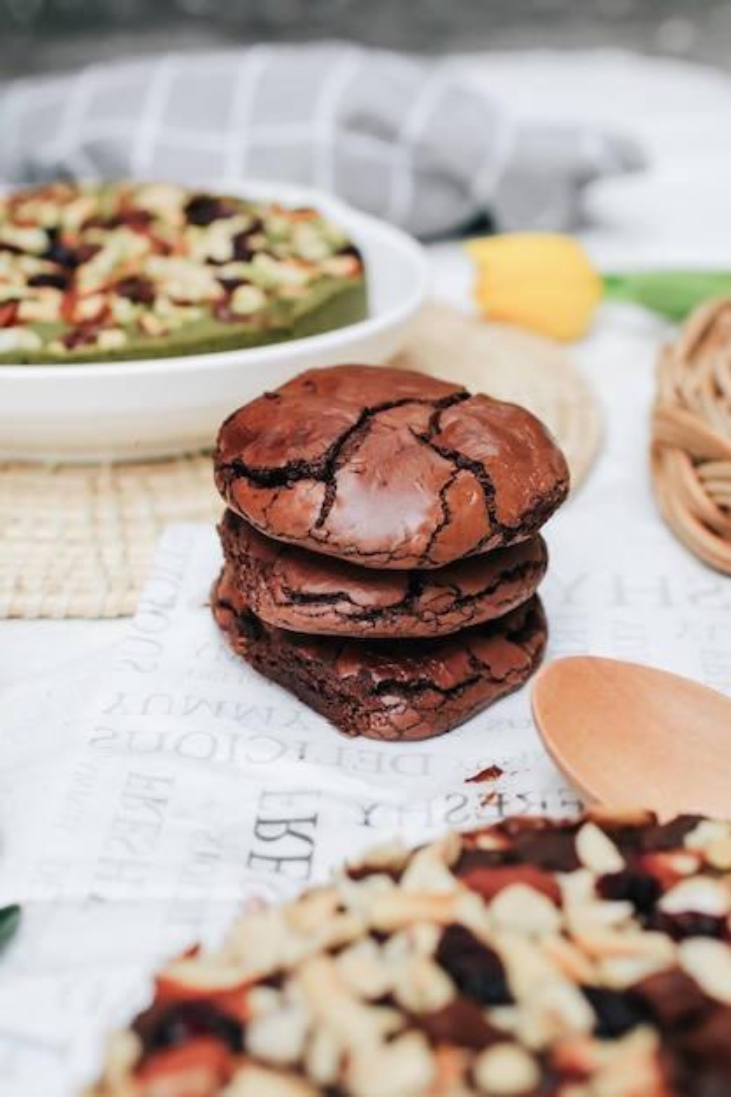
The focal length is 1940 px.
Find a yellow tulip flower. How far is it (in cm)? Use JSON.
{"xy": [537, 283], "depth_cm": 68.7}
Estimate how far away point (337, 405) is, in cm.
46.4
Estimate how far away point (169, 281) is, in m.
0.597
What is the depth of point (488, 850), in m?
0.395
